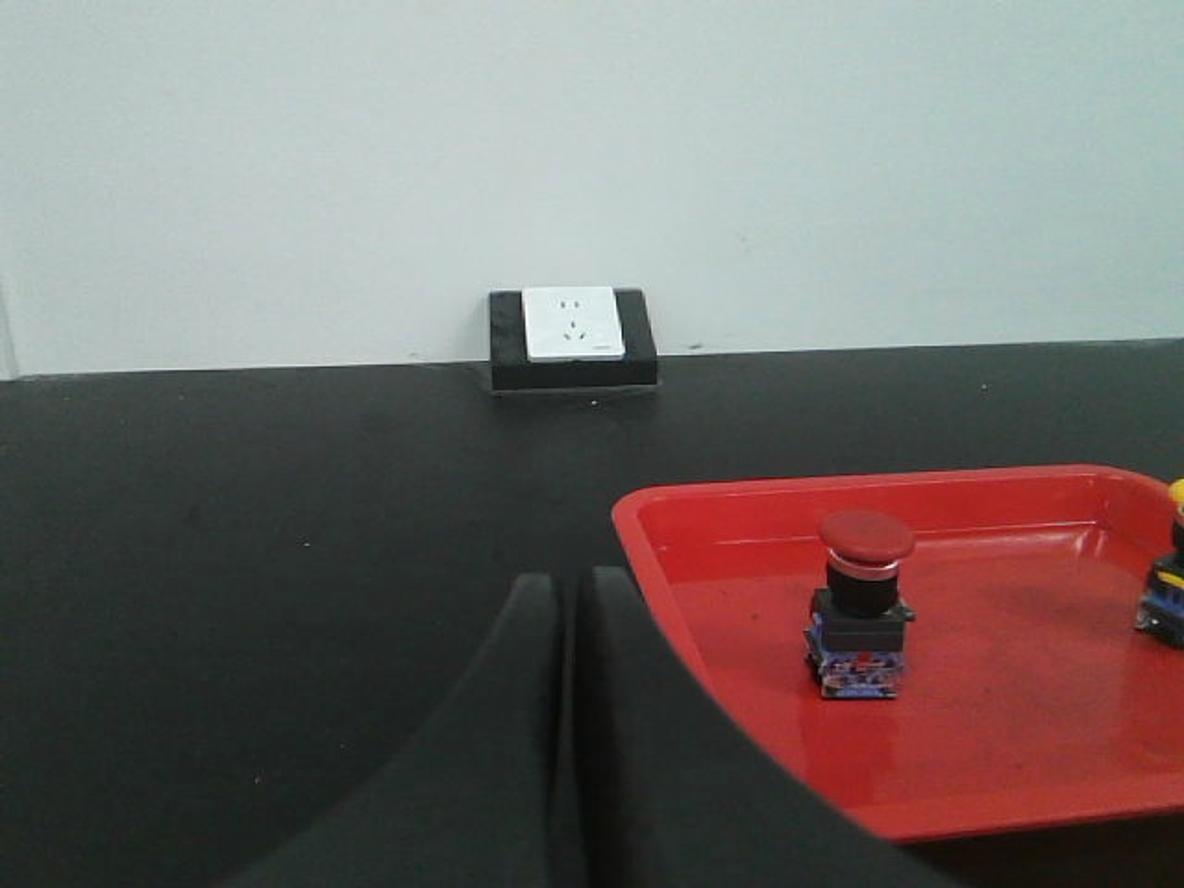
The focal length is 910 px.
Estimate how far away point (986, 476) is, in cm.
55.4
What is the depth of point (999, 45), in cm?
83.5
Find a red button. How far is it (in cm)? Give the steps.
Position in the image: (861, 535)
Endpoints: (822, 537), (912, 537)
Apparent size = 912 − 822 = 90 px
Real size ≈ 3.8 cm
Distance from the camera = focal length × real size / apparent size = 910 × 3.8 / 90 = 38.4 cm
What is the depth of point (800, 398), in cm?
78.0
